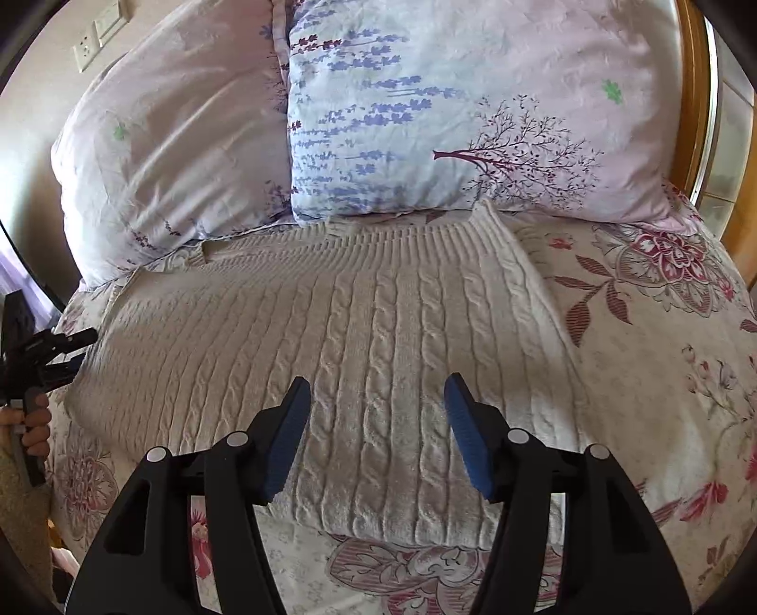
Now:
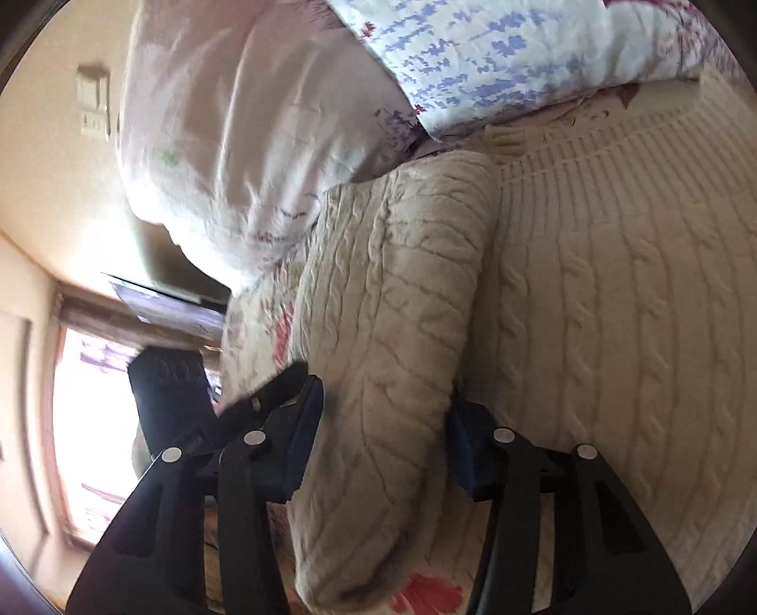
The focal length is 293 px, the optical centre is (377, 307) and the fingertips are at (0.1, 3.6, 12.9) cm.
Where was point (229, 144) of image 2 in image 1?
[166, 149]
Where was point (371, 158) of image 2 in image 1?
[247, 211]
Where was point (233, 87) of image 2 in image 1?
[196, 113]
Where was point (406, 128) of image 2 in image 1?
[279, 200]
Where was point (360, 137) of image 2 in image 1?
[248, 194]
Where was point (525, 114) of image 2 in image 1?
[358, 214]
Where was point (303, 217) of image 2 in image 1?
[176, 236]
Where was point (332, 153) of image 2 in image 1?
[224, 196]
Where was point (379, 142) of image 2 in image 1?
[257, 203]
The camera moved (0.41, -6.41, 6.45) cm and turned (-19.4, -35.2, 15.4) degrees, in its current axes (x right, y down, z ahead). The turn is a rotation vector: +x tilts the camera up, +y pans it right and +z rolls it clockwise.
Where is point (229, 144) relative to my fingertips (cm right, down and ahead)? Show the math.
In image 1: (166, 149)
Lens distortion: too large to triangulate
Estimated depth ≈ 20.4 cm
Right of the camera ≈ -13.1 cm
Down from the camera ≈ -14.4 cm
From the fingertips = (right, down, depth) - fingertips = (-13.1, -14.4, 20.4) - (0.1, 3.6, 12.9) = (-13.2, -18.0, 7.5) cm
Between the fingers? no
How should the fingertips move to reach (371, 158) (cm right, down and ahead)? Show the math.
In image 1: (247, 211)
Lens distortion: too large to triangulate
Estimated depth ≈ 22.0 cm
Right of the camera ≈ -0.6 cm
Down from the camera ≈ -12.4 cm
From the fingertips = (right, down, depth) - fingertips = (-0.6, -12.4, 22.0) - (0.1, 3.6, 12.9) = (-0.7, -16.0, 9.1) cm
Between the fingers? no
